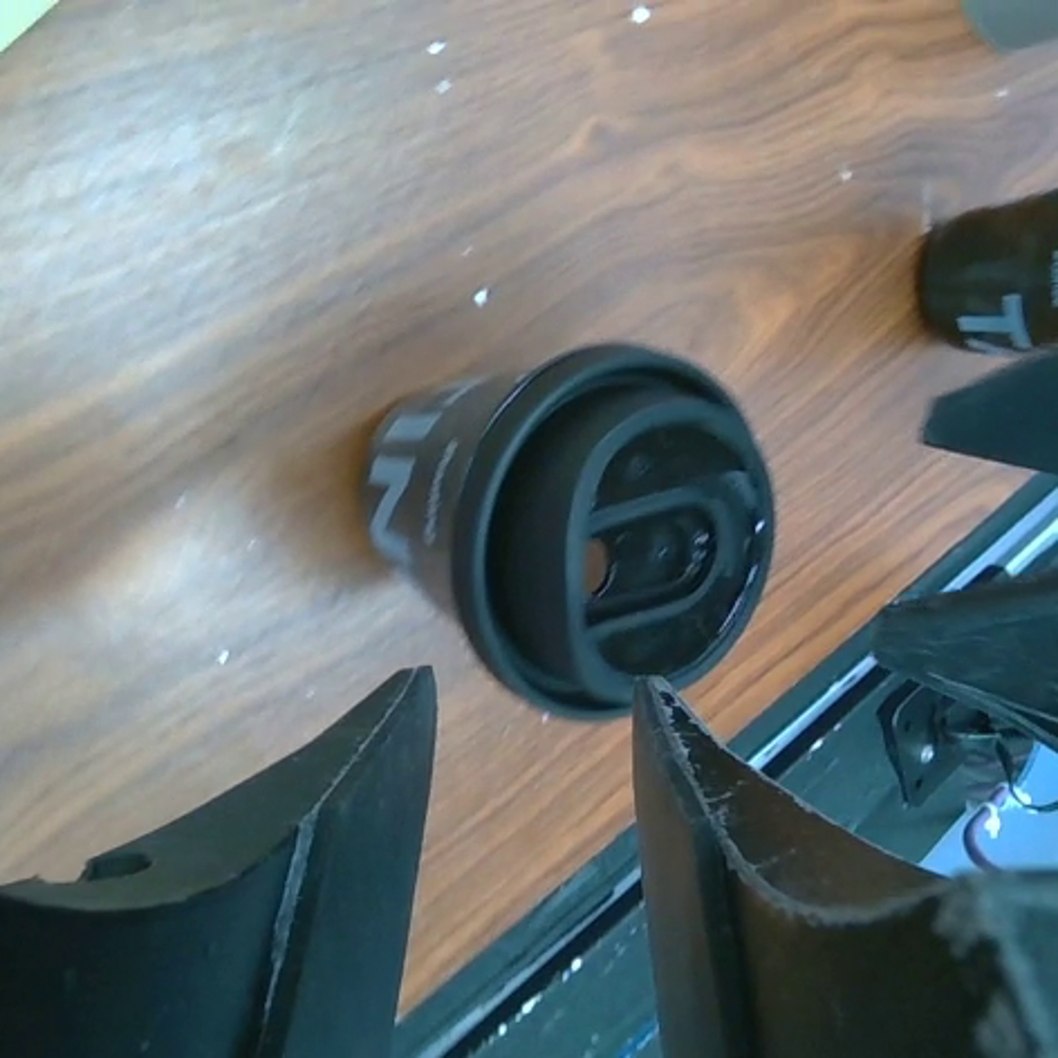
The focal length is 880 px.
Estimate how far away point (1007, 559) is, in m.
0.51
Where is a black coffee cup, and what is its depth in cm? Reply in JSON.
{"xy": [577, 505], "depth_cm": 17.5}
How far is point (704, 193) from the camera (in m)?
0.33
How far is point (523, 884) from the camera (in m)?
0.34
